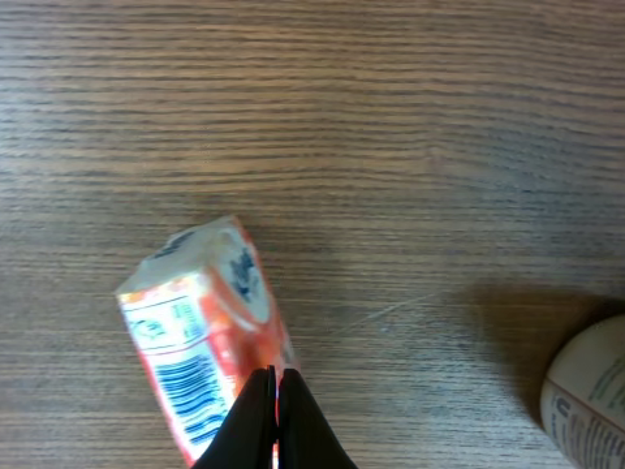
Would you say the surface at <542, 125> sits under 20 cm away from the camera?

yes

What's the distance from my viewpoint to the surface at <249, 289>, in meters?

0.11 m

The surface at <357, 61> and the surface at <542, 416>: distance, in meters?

0.15 m

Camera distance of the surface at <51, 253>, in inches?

5 in

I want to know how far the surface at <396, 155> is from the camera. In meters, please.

0.14 m

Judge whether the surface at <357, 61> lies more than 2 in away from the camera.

yes

